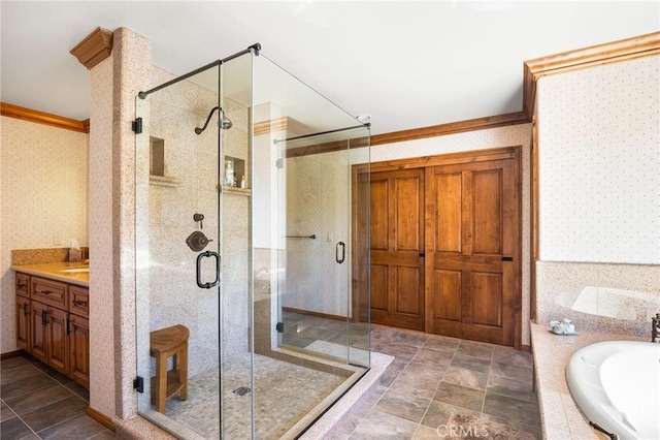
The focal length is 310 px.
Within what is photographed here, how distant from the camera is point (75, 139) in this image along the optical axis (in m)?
3.54

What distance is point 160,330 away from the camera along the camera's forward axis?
206 centimetres

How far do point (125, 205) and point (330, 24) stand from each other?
162 centimetres

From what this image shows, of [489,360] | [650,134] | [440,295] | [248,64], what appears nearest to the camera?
[248,64]

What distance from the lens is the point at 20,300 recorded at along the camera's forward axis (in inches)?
117

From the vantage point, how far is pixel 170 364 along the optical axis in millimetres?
2088

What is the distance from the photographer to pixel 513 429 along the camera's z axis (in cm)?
197

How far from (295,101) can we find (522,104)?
2172mm

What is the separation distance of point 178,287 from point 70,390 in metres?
1.30

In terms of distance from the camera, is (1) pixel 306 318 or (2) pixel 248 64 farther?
(1) pixel 306 318

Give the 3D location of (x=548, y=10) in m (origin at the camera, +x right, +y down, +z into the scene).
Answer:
(1.22, -1.16, 1.75)

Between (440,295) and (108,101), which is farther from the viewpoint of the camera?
(440,295)

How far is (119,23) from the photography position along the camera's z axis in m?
1.81

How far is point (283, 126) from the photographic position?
115 inches

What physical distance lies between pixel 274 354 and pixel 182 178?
5.19 ft

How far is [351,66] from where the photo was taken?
92.7 inches

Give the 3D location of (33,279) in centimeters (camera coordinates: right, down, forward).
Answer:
(-262, 52, 278)

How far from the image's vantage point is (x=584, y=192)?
86.6 inches

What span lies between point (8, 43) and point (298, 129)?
205 centimetres

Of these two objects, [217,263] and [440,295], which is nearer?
[217,263]

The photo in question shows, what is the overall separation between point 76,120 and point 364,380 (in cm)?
401

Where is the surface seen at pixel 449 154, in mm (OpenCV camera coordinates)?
(1398, -768, 3691)

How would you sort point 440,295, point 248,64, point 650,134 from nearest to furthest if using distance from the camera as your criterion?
point 248,64, point 650,134, point 440,295
